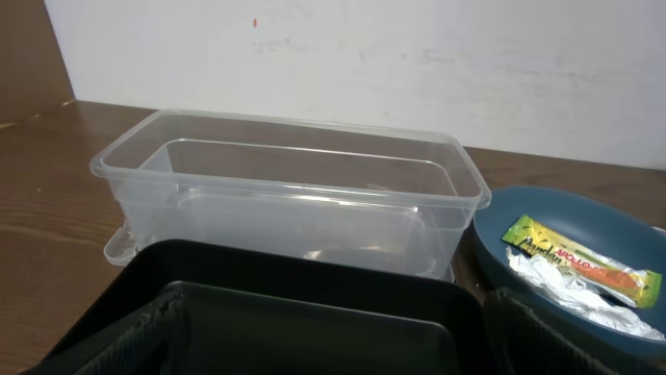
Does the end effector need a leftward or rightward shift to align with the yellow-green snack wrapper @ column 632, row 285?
To center on the yellow-green snack wrapper @ column 632, row 285, the arm must translate right.
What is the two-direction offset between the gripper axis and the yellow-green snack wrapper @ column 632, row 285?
In the gripper frame, pointing the fingers straight at the yellow-green snack wrapper @ column 632, row 285 calls for a shift of 277 millimeters right and 147 millimeters down.
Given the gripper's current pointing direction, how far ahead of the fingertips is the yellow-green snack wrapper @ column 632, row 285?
Along the tool axis, the yellow-green snack wrapper @ column 632, row 285 sits beyond the tool tip by 170 millimeters.
